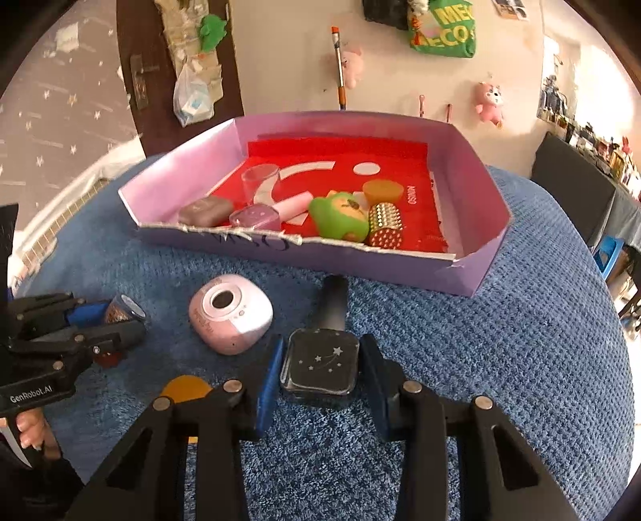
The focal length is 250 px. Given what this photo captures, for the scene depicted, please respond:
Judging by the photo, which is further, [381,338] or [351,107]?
[351,107]

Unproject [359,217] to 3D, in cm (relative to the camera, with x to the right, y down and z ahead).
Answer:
(2.7, -4.2, 16.6)

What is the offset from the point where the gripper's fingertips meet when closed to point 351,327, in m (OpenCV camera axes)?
(0.017, -0.008, 0.013)

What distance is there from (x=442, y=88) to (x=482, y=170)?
125.1 centimetres

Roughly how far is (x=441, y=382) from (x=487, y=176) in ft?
0.454

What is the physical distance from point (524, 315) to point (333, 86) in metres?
1.398

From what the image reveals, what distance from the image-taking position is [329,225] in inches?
6.55

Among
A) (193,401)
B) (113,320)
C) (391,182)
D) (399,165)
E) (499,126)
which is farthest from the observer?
(499,126)

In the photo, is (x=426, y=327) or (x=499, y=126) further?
(x=499, y=126)

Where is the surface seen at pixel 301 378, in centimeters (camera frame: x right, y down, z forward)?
(-0.9, 4.3, 9.9)

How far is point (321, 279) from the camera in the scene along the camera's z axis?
6.61 inches

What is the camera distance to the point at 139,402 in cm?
11.0

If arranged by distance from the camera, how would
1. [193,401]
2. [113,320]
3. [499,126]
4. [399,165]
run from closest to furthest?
[193,401]
[113,320]
[399,165]
[499,126]

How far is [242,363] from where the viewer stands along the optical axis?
0.429 feet

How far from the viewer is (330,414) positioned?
11.0 cm

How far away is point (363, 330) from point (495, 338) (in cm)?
8.8

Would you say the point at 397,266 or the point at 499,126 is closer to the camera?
the point at 397,266

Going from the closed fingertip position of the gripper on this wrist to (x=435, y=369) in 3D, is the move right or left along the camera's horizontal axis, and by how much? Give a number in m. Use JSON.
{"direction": "right", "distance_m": 0.062}

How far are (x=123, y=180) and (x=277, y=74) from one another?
1.141 metres

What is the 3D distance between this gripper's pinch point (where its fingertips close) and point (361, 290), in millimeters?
48

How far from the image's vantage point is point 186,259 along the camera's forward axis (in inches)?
7.68

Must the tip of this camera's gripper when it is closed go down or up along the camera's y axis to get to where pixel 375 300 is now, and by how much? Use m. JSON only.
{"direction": "up", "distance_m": 0.022}

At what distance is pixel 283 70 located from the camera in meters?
1.011

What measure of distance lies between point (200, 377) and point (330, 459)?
0.087m

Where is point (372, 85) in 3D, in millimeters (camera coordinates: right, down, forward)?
(267, -1006, 970)

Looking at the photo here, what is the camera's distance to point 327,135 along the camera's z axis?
29.3 centimetres

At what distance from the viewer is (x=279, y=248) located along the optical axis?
6.09 inches
